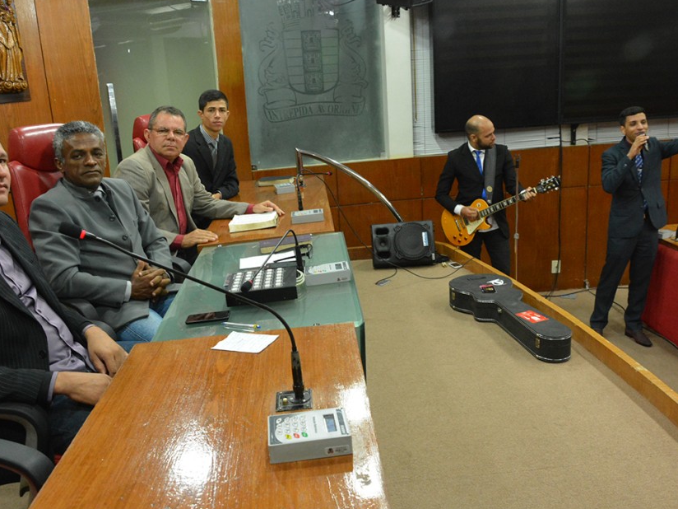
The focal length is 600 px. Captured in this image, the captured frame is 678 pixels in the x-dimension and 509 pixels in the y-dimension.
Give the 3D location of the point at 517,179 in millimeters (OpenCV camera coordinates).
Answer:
(1158, -490, 3911)

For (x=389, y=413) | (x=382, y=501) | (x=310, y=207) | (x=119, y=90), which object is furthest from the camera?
(x=119, y=90)

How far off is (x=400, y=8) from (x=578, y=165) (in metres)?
1.98

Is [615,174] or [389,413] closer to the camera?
[389,413]

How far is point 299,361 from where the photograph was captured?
3.99 ft

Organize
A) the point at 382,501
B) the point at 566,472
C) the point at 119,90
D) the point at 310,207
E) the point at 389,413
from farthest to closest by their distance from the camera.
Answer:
the point at 119,90 → the point at 310,207 → the point at 389,413 → the point at 566,472 → the point at 382,501

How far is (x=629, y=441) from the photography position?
1890 millimetres

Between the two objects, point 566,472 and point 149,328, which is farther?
point 149,328

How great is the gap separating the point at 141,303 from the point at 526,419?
1.44 metres

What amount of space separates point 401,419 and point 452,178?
103 inches

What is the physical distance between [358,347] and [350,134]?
3.79 meters

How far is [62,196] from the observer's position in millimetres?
2248

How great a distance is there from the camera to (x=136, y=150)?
3.81 metres

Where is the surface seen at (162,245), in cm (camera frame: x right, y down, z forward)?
(-77, -4, 263)

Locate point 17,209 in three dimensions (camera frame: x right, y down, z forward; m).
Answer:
(-1.27, -0.18, 2.36)

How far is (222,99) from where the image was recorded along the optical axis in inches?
151

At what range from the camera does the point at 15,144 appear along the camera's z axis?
2.35m

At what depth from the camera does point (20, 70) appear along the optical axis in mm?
3631

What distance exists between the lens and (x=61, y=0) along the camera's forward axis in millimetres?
3803

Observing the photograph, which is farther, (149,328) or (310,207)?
(310,207)

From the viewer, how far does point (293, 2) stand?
476cm

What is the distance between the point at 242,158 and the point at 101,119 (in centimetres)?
113

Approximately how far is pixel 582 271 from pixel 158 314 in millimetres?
4150
